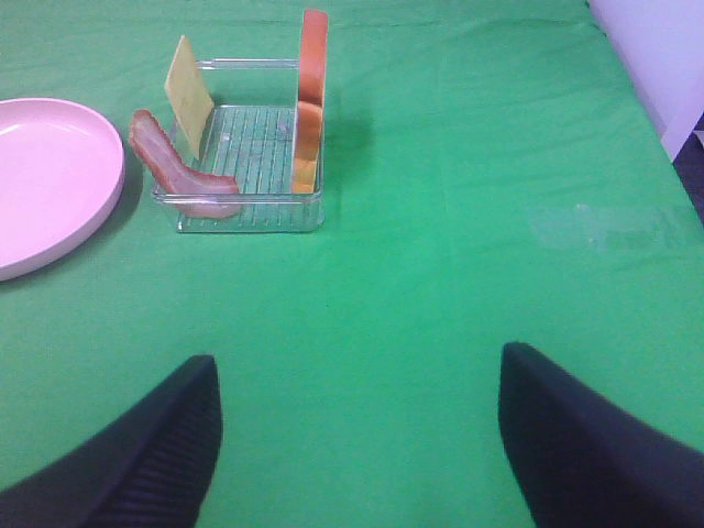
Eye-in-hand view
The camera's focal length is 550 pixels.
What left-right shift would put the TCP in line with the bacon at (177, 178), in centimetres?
13.4 cm to the left
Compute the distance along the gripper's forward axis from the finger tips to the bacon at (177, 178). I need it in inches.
13.3 in
